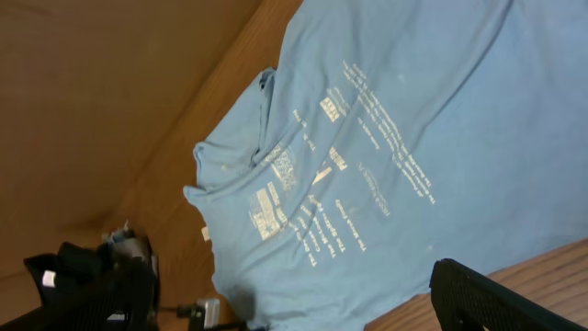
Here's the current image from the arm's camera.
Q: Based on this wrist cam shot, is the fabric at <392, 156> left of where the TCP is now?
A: nope
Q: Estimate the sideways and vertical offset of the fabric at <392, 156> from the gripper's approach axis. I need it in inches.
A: right: 5.5 in; down: 3.6 in
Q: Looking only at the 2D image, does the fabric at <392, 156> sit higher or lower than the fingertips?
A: higher
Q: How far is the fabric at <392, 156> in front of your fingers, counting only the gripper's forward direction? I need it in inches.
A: 12.3 in
